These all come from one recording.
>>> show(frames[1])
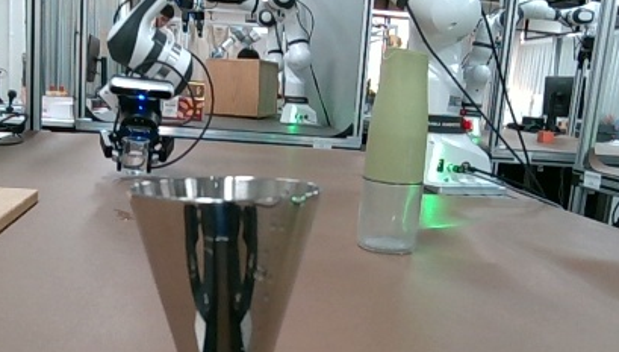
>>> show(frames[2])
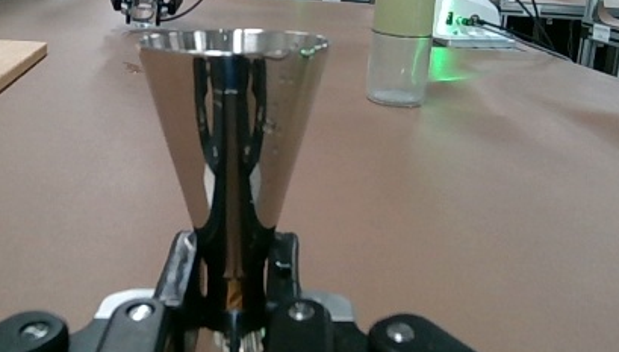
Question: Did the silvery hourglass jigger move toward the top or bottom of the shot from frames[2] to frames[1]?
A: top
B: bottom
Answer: B

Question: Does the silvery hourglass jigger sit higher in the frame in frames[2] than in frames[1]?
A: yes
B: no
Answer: A

